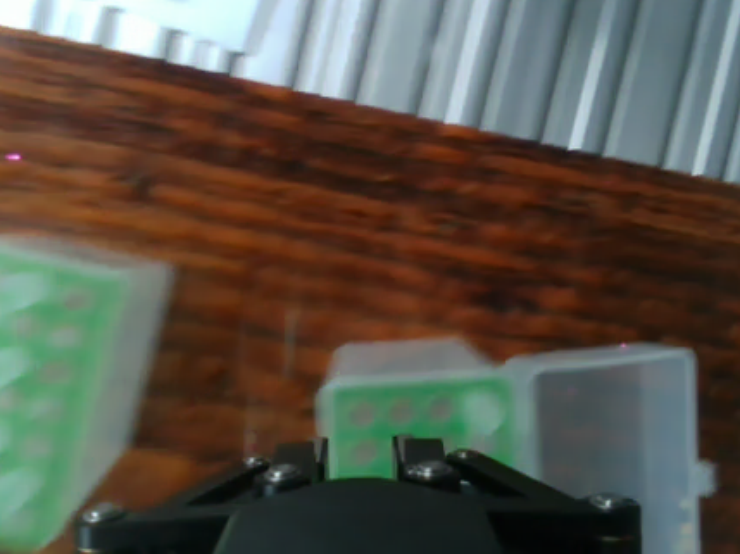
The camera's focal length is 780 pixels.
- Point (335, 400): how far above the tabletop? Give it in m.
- About 0.133 meters.
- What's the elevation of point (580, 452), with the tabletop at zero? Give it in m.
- About 0.017 meters.
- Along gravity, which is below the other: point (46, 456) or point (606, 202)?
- Point (606, 202).
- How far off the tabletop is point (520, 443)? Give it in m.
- About 0.134 meters.
